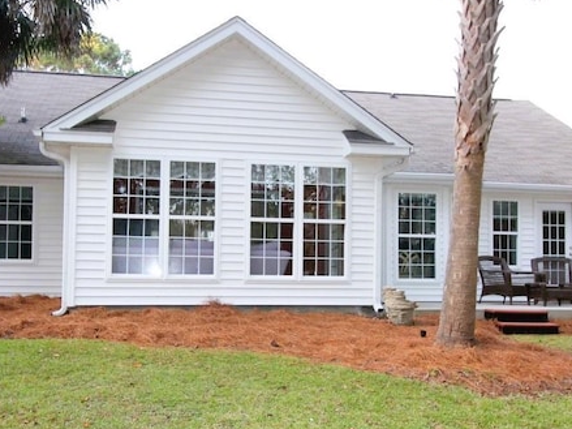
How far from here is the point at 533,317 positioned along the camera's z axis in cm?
1054

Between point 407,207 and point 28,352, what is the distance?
27.3ft

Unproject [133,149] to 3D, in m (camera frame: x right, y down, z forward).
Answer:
(-2.56, -1.09, 10.80)

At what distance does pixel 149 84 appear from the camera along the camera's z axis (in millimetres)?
10739

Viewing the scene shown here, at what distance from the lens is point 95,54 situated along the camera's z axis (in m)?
37.8

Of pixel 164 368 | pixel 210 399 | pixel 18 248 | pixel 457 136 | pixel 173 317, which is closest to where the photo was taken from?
pixel 210 399

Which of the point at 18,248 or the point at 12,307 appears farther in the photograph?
the point at 18,248

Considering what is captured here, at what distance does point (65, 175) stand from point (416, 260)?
23.4ft

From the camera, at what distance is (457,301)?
7.91m

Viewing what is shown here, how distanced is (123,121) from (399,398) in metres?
6.98

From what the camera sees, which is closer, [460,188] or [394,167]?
[460,188]

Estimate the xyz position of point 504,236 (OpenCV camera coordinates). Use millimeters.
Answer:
(4747, 480, 13748)

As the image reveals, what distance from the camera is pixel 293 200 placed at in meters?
11.2

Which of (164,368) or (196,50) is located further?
(196,50)

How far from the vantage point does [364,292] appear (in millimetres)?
11326

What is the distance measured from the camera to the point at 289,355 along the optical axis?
7.71 meters

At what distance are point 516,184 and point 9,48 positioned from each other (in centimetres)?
1032

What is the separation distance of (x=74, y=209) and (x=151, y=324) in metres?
2.47

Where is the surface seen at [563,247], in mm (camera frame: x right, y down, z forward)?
(6146, 721, 14012)

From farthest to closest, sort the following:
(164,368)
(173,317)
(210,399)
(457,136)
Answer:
(173,317) > (457,136) > (164,368) > (210,399)

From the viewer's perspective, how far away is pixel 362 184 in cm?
1142

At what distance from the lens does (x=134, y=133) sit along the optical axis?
10.8 metres

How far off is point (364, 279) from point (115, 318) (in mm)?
4312
